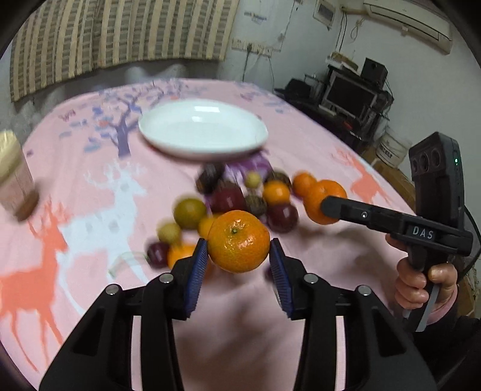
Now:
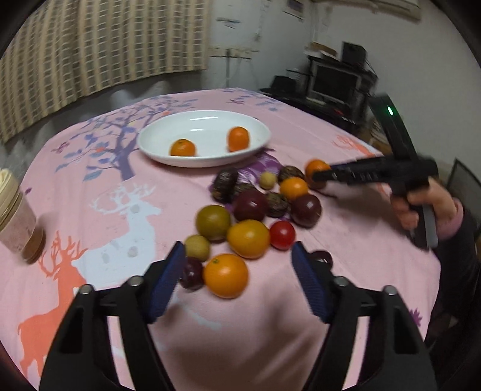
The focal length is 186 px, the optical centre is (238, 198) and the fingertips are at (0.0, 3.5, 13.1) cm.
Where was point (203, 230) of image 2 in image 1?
[178, 217]
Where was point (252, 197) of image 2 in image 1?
[231, 196]
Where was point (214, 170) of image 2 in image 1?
[204, 162]
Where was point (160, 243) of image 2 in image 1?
[139, 222]
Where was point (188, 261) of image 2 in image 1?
[159, 243]
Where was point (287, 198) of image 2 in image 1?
[267, 202]
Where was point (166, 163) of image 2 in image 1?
[161, 147]
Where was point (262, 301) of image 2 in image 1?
[227, 296]
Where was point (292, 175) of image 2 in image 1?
[279, 179]
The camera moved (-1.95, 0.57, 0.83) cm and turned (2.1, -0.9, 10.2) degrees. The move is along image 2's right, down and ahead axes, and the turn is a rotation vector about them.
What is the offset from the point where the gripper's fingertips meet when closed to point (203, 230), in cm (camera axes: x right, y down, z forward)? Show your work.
Match in image 1: (178, 217)
Lens distortion: too large to triangulate
Estimated depth ≈ 17.4 cm
Right of the camera ≈ -3.4 cm
Down from the camera ≈ 3.1 cm
From the fingertips = (right, down, depth) - fingertips = (-3.4, 3.1, 17.4) - (0.0, 3.5, 13.1) = (-3.4, -0.4, 4.3) cm
Between the fingers? no
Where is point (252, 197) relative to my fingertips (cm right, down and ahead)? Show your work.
Match in image 1: (231, 196)
Lens distortion: small
Corrected for the turn = (231, 196) rotated by (-2.1, 0.9, -10.2) degrees = (234, 204)
Disparity in x = 234 - 252 = -18 px
Pixels from centre = 234 - 238 = -4 px
Depth = (focal length × move right - pixels from centre × move ahead) / disparity = (186 × (-1.95) - (-4) × 0.83) / (-18) = (-362.7 - (-3.32)) / (-18) = -359.38 / (-18) = 20.0 cm
Right of the camera = (x - centre x) × depth / focal length = (252 - 238) × 20.0 / 186 = 1.5 cm
Down from the camera = (y - centre y) × depth / focal length = (197 - 198) × 20.0 / 186 = -0.1 cm
From the fingertips = (right, down, depth) - fingertips = (1.5, -0.1, 20.0) - (0.0, 3.5, 13.1) = (1.5, -3.6, 6.9) cm
Between the fingers? no
